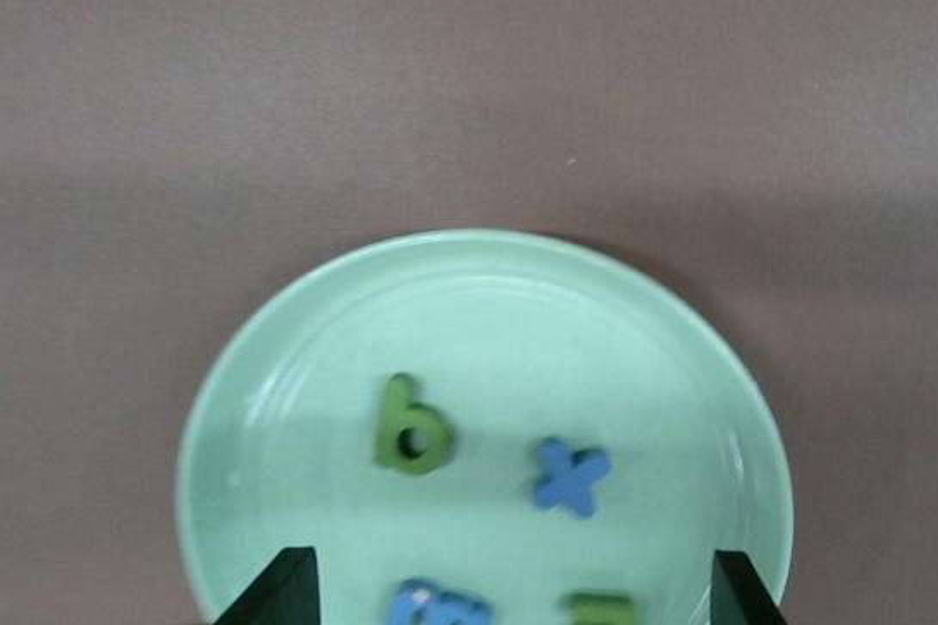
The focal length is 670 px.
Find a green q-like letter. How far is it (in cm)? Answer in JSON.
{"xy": [412, 426], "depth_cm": 22.5}
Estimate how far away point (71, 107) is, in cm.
21.8
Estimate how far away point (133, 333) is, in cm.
23.6
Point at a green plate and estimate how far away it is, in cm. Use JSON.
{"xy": [518, 310], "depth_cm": 22.0}
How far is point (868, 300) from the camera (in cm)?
22.2
